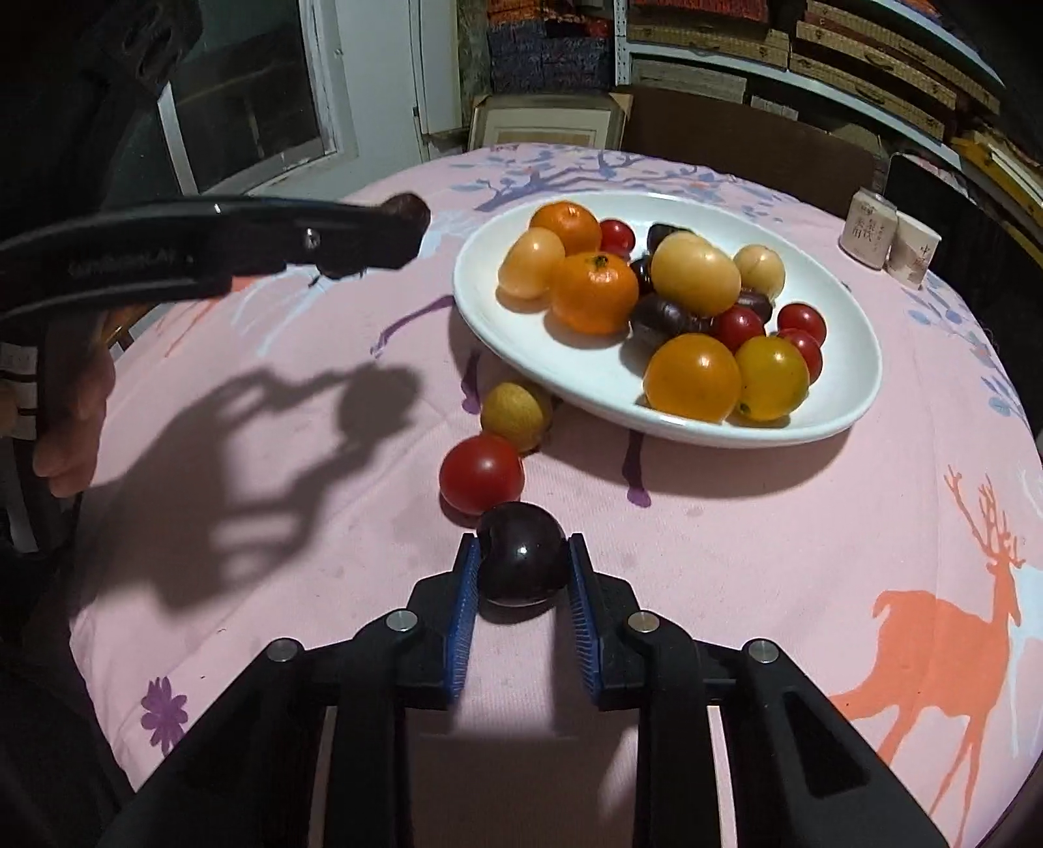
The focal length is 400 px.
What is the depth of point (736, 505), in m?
0.145
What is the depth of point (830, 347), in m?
0.187
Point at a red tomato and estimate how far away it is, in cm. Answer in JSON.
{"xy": [480, 475], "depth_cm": 13.4}
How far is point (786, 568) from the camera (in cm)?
12.5
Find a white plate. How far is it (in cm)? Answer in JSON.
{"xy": [595, 375], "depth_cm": 18.3}
